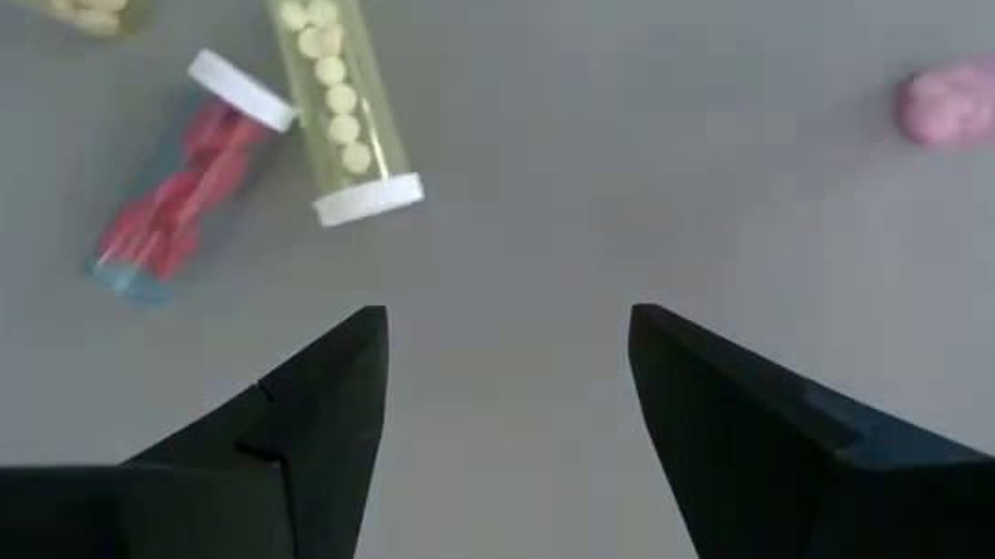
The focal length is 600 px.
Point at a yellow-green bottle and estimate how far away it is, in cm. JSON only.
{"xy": [341, 91], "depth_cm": 15.5}
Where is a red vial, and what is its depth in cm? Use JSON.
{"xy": [174, 193], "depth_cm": 14.9}
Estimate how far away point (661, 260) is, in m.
0.169
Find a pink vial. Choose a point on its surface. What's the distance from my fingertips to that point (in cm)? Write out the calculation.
Where the fingertips would meet: at (524, 336), depth ≈ 10.9 cm
Pink vial: at (979, 91), depth ≈ 15.3 cm
Ahead = object depth - fingertip depth = 15.3 - 10.9 = 4.4 cm
Right of the fingertips ≈ 12.2 cm
Down from the fingertips ≈ -5.5 cm
Distance = √(ahead² + right² + down²) = √(4.4² + 12.2² + (-5.5)²) = 14.1 cm
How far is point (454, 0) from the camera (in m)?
0.164
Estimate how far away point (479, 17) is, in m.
0.165
